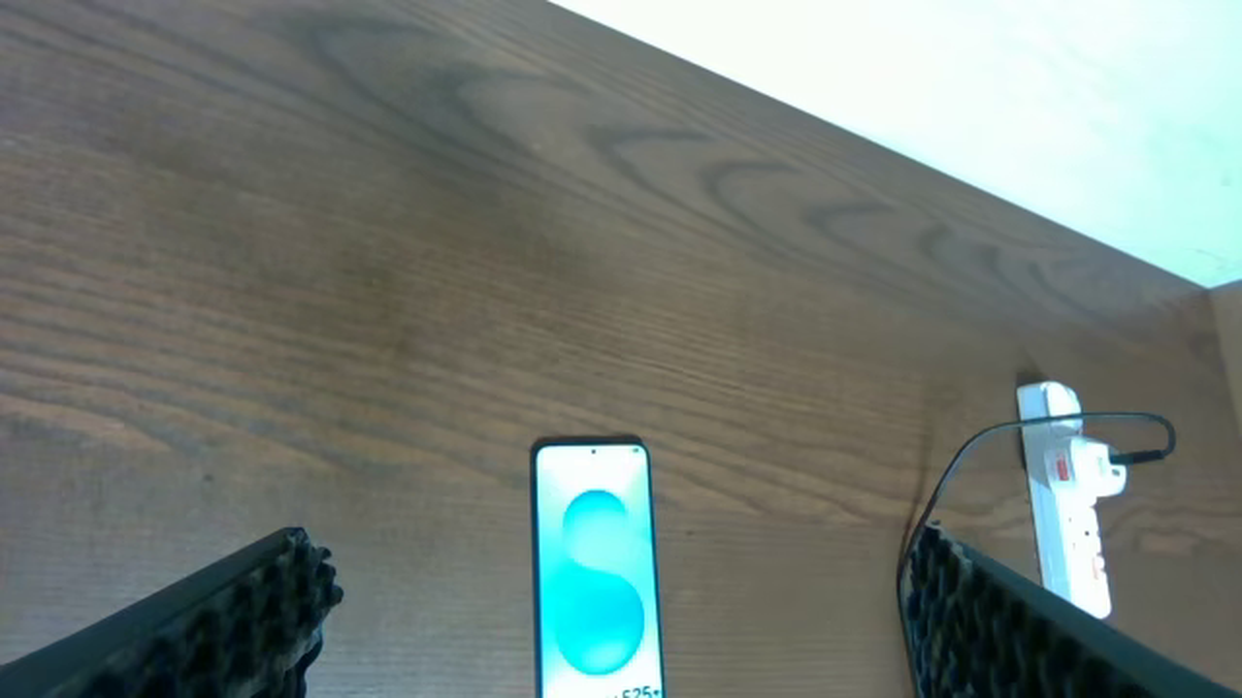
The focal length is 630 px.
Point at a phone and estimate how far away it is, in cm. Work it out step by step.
Location: (592, 512)
Edge pixels: (535, 569), (657, 566)
Size in the image = √((657 - 535)² + (569 - 566)²) = 122 px
Real size ≈ 7.4 cm
Distance from the camera = focal length × real size / size in the image = 630 × 7.4 / 122 = 38.2 cm
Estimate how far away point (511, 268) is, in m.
0.394
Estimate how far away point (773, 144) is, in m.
0.527
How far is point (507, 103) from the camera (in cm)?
42.2
